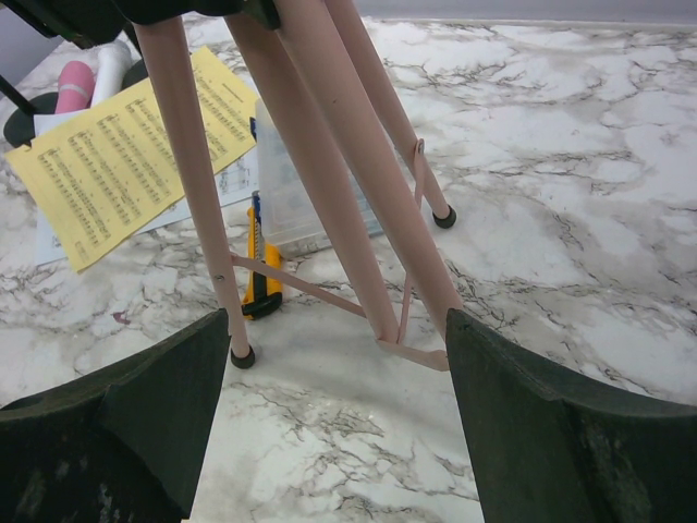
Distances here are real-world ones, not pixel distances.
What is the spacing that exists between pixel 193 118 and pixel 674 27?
54.9cm

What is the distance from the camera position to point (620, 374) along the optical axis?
0.985ft

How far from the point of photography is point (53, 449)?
63mm

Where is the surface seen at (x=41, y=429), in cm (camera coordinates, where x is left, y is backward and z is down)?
(4.5, -6.1, 2.4)

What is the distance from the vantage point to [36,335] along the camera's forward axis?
0.440 m

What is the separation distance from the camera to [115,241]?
1.576 ft

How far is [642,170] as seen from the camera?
0.378m

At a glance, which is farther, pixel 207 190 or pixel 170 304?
pixel 170 304

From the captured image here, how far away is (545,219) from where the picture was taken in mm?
375

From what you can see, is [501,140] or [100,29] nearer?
[100,29]

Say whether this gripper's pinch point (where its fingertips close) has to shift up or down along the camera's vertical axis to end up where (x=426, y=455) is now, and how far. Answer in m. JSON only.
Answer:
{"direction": "down", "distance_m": 0.117}

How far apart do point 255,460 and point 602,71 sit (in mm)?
508

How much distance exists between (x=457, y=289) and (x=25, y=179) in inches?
21.30

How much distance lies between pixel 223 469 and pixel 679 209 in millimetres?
426

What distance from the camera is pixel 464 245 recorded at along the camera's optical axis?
1.247 ft

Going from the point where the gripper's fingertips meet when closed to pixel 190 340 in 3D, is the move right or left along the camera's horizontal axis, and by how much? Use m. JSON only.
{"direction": "left", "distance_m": 0.038}

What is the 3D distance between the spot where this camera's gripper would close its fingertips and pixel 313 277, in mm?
253

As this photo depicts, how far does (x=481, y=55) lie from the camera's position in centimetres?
50.5

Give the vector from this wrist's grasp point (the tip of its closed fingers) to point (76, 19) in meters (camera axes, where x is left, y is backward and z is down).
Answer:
(0.100, -0.013, -0.114)

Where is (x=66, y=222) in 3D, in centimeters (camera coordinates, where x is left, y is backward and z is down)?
(34.0, -50.4, -5.0)

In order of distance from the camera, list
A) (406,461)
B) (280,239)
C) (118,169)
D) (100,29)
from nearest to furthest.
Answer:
(100,29), (406,461), (280,239), (118,169)

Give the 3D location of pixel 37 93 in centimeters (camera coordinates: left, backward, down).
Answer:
(52.4, -70.3, -28.6)

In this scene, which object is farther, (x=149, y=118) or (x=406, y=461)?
(x=149, y=118)

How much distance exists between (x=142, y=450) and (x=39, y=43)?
986 mm

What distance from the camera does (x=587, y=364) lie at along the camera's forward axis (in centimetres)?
30.8

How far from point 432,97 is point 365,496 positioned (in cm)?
40.9

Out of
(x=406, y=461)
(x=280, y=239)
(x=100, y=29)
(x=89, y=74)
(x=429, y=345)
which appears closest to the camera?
(x=100, y=29)
